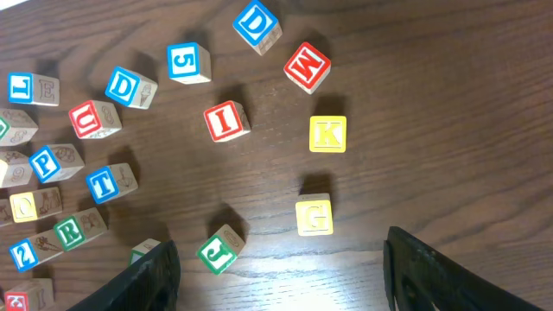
gripper advance to level with the yellow cube @ x=25, y=206 = 17.1 centimetres
the yellow cube @ x=25, y=206 lateral offset = Left: 26.4 centimetres
